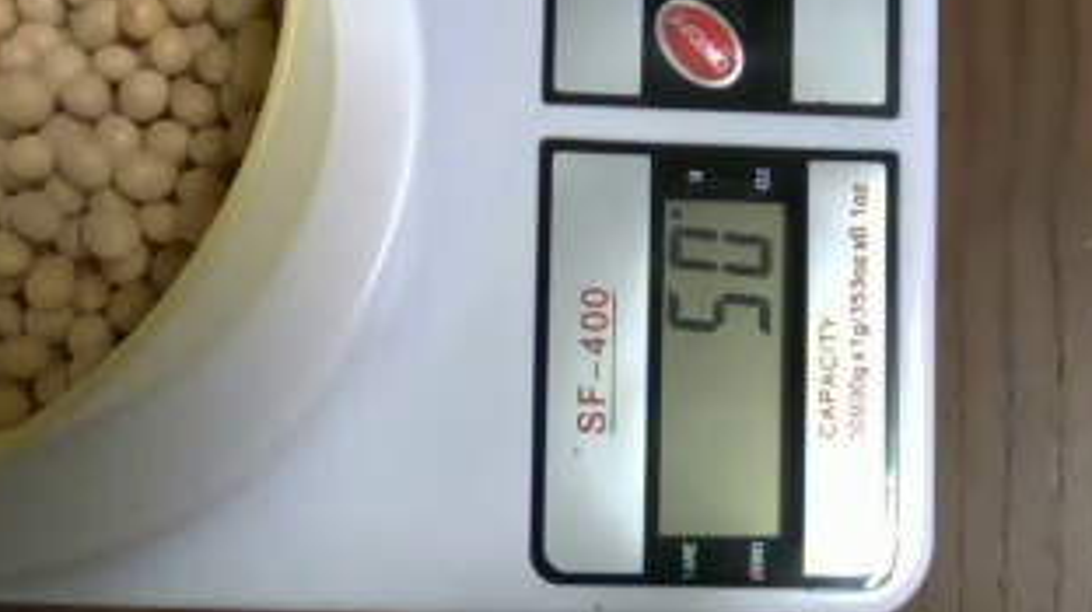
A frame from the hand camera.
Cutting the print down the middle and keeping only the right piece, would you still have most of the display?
yes

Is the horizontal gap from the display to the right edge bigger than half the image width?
no

